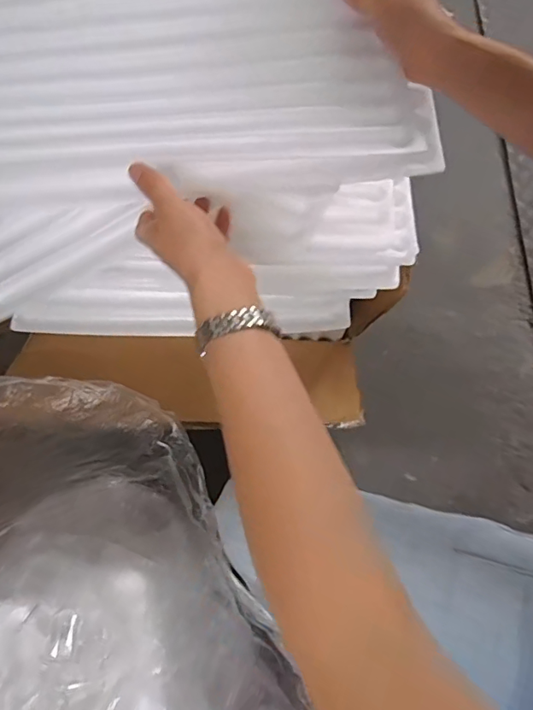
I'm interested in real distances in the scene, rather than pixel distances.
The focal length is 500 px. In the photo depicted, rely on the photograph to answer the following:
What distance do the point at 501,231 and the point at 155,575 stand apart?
1.04 meters

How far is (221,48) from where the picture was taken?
41.6cm

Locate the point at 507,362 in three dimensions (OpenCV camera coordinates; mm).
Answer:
(493, 12, 1041)

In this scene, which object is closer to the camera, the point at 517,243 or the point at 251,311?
the point at 251,311

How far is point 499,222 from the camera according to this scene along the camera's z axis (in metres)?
1.11

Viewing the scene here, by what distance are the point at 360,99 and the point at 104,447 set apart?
1.308 feet

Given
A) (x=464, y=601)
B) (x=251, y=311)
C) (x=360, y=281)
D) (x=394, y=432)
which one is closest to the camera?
(x=251, y=311)

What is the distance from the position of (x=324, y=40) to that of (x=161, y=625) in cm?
48.3

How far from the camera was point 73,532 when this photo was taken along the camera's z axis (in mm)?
401

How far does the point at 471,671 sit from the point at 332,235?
1.221ft

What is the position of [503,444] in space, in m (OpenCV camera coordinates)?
(0.463, 0.172, 1.006)

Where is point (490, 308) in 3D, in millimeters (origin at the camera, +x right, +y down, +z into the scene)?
(475, -103, 1072)

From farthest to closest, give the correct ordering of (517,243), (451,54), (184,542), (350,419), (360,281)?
1. (517,243)
2. (350,419)
3. (360,281)
4. (184,542)
5. (451,54)

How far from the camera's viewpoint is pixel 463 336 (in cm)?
104.8

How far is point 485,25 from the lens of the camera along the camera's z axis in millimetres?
1338

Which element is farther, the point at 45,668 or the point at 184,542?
the point at 184,542

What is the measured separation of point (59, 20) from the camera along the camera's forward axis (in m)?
0.42

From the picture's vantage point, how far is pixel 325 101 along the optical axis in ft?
1.31

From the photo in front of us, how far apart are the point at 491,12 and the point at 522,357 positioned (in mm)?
995

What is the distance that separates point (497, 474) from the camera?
99.4cm

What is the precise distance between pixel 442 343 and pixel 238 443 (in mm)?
865

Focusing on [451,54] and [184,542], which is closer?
[451,54]

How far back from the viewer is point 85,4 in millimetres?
425
